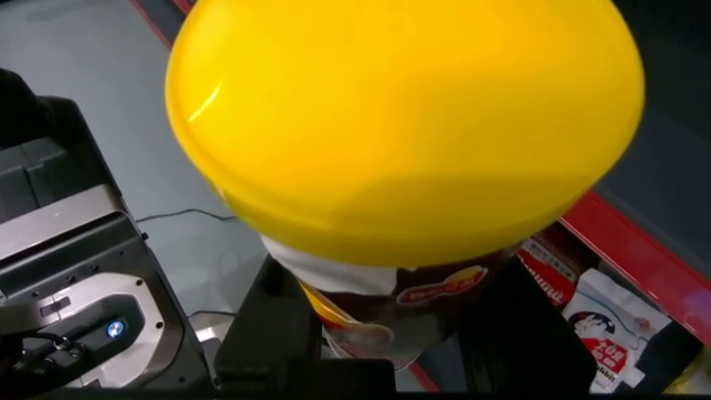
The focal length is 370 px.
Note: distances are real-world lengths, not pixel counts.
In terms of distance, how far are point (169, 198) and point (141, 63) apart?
2.636 ft

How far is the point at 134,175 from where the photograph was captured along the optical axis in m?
1.447

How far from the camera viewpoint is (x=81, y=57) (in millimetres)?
1765

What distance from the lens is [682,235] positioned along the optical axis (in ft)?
1.039

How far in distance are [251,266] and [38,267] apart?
88.4 cm

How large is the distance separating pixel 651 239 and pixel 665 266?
0.92 inches

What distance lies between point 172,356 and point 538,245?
2.172 ft

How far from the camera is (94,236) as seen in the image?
44.2cm

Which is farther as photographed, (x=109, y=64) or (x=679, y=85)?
(x=109, y=64)

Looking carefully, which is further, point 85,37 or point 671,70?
point 85,37

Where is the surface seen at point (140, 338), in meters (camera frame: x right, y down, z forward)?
(-0.233, 0.151, 0.399)

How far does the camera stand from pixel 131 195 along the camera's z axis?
140.5cm

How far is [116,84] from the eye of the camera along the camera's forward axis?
1.686m

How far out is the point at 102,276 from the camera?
0.432 meters

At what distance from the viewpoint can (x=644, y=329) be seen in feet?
2.076

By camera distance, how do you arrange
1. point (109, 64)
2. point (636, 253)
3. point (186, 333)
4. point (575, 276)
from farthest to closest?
point (109, 64)
point (575, 276)
point (186, 333)
point (636, 253)

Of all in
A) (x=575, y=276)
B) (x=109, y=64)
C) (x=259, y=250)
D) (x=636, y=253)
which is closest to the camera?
(x=636, y=253)

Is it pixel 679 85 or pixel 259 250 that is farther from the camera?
pixel 259 250

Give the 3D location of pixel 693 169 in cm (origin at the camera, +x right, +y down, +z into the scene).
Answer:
(32.4, -2.9, 35.8)

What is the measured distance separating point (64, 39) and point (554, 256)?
91.40 inches

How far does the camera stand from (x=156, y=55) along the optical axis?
5.862 feet

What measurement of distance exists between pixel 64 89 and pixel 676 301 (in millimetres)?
2168

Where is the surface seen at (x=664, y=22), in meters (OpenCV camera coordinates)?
(0.395, -0.227, 0.478)
